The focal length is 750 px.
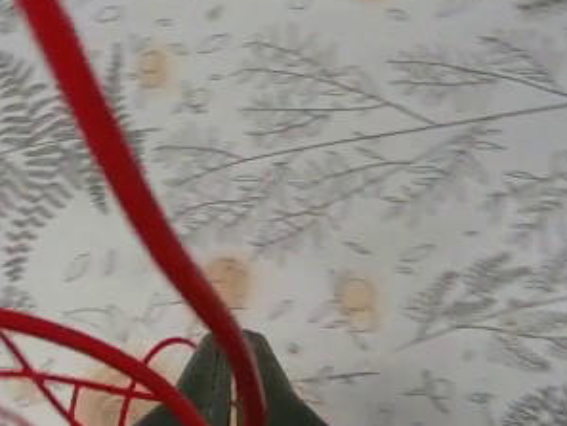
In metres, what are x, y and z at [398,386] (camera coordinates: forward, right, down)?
(0.219, 0.033, 0.051)

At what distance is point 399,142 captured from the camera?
230 mm

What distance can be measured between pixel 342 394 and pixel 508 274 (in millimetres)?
60

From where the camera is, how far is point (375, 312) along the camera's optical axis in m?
0.225

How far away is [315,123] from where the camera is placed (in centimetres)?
24.0

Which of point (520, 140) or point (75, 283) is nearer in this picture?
point (520, 140)

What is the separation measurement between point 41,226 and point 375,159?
0.123 metres

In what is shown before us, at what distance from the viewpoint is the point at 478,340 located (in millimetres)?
214

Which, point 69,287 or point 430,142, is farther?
point 69,287

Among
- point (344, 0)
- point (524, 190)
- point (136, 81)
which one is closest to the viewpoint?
point (524, 190)

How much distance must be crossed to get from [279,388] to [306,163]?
5.34 inches

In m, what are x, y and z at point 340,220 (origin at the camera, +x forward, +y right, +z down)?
(0.232, 0.017, 0.003)

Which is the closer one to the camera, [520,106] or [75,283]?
[520,106]

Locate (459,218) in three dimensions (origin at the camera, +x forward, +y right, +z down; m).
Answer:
(0.221, 0.051, 0.002)

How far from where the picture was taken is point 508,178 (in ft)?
0.716

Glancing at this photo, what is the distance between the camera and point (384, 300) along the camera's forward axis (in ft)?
0.736

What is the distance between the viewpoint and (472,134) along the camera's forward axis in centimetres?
22.4

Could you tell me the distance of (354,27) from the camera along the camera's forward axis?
0.241 metres

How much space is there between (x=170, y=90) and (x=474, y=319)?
12.6 cm

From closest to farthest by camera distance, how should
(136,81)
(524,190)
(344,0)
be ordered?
(524,190), (344,0), (136,81)

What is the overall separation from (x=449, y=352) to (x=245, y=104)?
0.102 metres

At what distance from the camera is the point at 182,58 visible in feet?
0.851

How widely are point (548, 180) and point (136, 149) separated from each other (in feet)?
0.438
